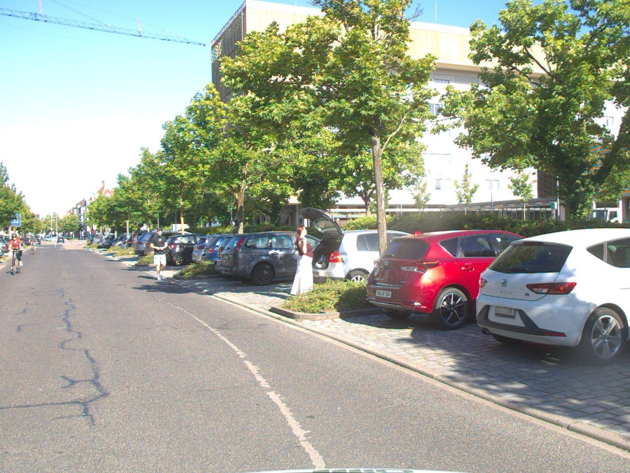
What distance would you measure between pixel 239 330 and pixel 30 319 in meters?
4.74

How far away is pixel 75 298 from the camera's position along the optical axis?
1683cm

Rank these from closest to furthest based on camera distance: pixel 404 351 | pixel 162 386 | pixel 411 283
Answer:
pixel 162 386
pixel 404 351
pixel 411 283

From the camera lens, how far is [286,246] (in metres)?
19.3

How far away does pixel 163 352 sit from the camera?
8729 mm

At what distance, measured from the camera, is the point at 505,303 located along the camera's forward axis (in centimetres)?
760

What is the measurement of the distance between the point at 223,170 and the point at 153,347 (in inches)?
584

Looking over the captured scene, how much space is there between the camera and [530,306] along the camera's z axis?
7236 mm

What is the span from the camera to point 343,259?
1415cm

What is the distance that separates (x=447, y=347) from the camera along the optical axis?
8.66m

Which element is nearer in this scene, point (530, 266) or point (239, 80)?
point (530, 266)

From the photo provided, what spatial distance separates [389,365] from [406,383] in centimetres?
104

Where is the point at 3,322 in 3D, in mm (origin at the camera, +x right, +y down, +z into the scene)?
(-5918, 1557, 12237)

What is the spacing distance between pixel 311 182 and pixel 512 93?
2066cm

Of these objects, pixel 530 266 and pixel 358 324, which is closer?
pixel 530 266

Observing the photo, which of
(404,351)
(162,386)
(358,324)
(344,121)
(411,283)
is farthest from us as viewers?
(344,121)

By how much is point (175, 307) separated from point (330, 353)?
267 inches

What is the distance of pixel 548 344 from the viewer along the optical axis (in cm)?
712

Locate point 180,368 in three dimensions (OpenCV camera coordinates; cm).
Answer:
(-159, 149, 759)

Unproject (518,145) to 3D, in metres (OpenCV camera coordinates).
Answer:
(6.27, -2.66, 19.40)

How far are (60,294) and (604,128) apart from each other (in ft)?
62.3

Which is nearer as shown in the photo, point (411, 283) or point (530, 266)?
point (530, 266)

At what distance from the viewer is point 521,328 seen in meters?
7.39
